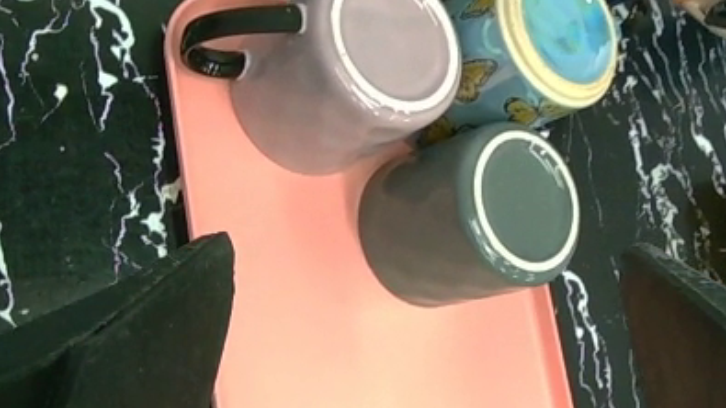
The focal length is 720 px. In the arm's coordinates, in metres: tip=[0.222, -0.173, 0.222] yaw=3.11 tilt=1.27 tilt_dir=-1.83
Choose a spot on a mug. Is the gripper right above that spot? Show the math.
Mug: at (350, 70)
Where the gripper would land: (135, 332)
Offset right in the image ≈ 0.049 m
Offset up in the image ≈ 0.107 m
Image right, in the arm's axes = (cos(yaw), sin(yaw)) = (cos(3.11), sin(3.11)) = (-1.000, 0.032)
Image up, in the arm's axes = (-sin(yaw), cos(yaw)) = (-0.032, -1.000)
Move = offset right × image right + offset up × image up = 0.049 × (-1.000, 0.032) + 0.107 × (-0.032, -1.000) = (-0.052, -0.105) m
Goal = tip + move = (0.222, -0.173) + (-0.052, -0.105) = (0.170, -0.278) m
Distance to move = √((-0.052)² + (-0.105)²) = 0.117 m
Lined up (within 0.02 m)? 0.117 ≥ 0.02, so no
